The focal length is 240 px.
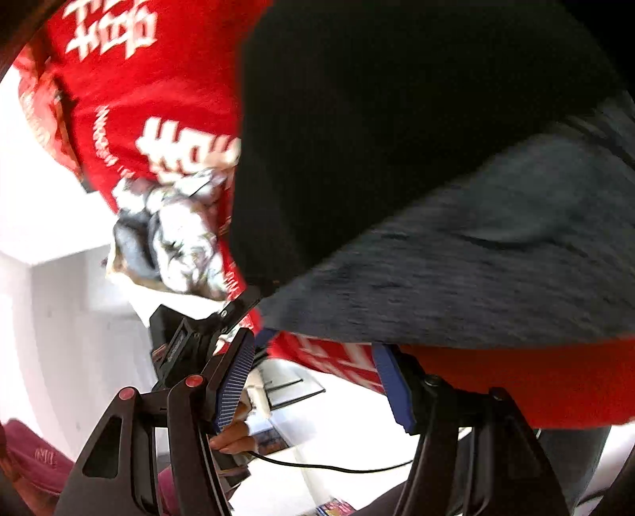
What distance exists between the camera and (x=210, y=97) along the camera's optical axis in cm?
39.3

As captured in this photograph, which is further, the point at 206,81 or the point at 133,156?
the point at 133,156

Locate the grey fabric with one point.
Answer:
(476, 258)

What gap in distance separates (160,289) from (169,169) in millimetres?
354

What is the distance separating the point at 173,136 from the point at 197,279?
15.99 inches

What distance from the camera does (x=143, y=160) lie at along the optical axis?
52.3 cm

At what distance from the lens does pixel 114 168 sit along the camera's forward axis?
0.512m

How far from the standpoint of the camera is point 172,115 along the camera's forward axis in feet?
1.391

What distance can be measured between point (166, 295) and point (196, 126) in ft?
1.555

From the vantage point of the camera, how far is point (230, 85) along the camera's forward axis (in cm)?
37.6

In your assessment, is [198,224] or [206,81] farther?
[198,224]

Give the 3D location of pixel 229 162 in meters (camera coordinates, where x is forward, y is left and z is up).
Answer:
(0.619, 0.236, 0.306)

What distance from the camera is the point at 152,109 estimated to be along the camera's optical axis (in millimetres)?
390

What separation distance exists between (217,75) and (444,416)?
1.855ft

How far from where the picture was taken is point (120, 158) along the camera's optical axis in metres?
0.486

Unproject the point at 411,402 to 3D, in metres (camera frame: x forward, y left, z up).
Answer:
(0.062, -0.030, -0.040)

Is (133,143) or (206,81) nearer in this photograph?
(206,81)

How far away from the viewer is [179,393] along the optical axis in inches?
2.55
